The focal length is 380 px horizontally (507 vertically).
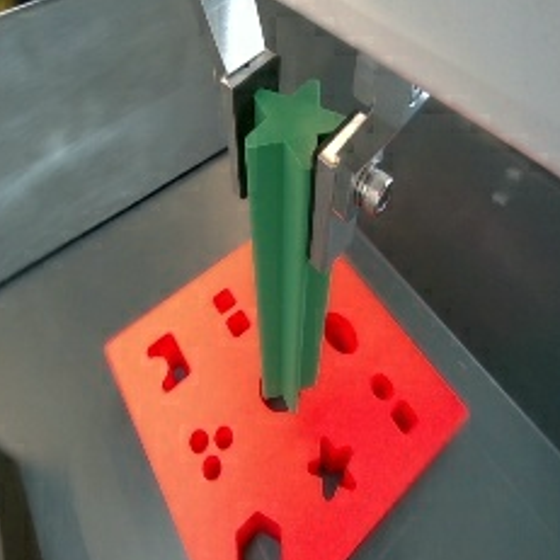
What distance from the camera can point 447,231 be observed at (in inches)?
15.40

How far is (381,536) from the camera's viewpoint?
0.318 m

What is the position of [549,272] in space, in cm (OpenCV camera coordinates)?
(22.9, -0.5, 32.5)

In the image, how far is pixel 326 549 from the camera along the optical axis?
0.884 feet

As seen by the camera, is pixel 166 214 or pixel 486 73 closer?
pixel 486 73

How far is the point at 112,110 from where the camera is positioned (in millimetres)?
488

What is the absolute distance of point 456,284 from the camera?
1.298 feet

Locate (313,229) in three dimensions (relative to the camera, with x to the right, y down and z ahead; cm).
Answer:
(1.2, -1.3, 13.2)

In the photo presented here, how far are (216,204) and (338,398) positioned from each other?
270 millimetres

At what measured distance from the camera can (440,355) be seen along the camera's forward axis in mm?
400

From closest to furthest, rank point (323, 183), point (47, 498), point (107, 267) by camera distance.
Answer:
point (323, 183) < point (47, 498) < point (107, 267)

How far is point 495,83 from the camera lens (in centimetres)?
6.7

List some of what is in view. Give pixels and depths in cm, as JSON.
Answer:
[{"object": "rod", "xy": [289, 246], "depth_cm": 14.8}]

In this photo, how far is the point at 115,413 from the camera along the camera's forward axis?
0.366 meters

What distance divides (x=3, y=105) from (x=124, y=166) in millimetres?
141

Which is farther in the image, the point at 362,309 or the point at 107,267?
the point at 107,267

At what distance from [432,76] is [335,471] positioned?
0.294m

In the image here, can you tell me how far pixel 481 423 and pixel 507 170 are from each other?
0.584 feet
